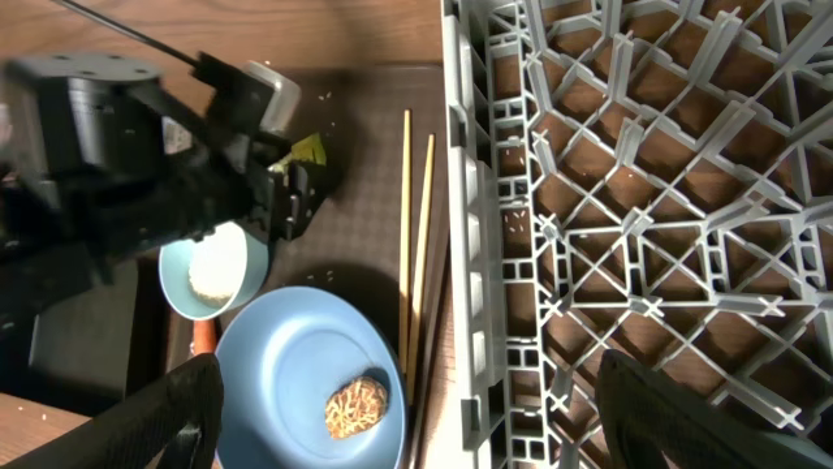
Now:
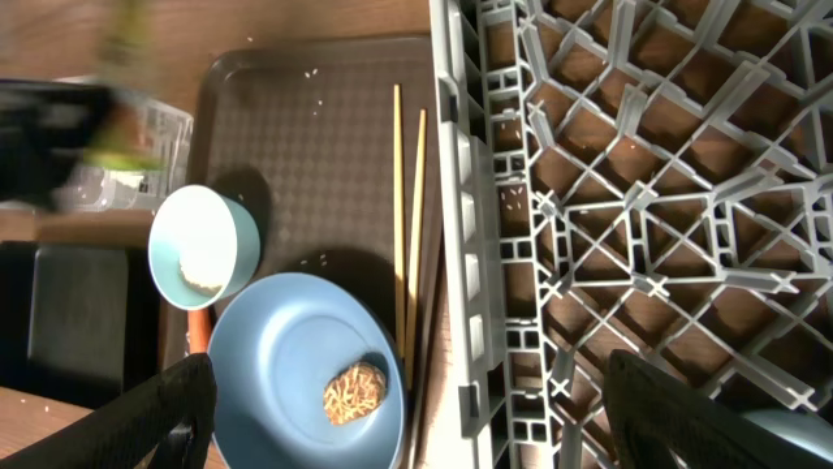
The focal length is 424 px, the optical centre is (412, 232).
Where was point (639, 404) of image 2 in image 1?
on the gripper
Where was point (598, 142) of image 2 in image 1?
[597, 170]
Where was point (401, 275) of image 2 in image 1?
[405, 292]
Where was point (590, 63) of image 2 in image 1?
[591, 96]
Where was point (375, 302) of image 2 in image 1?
[379, 318]
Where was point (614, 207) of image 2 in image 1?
[613, 232]
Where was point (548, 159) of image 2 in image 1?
[550, 185]
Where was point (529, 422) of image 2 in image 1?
[527, 440]
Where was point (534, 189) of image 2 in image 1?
[536, 213]
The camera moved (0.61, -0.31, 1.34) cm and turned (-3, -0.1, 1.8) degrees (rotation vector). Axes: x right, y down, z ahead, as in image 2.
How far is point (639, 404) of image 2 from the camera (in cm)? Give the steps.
In image 1: it moves with the camera, so can't triangulate
Depth by eye ≈ 8.3 cm
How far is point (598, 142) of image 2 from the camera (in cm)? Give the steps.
In image 1: (597, 170)
Lens distortion: small
With the camera's turn undone = (597, 170) rotated by (3, 0.1, -1.8) degrees = (597, 141)
Shift in x = 597 − 598 = -1 px, too small to triangulate
Depth by eye ≈ 31.2 cm
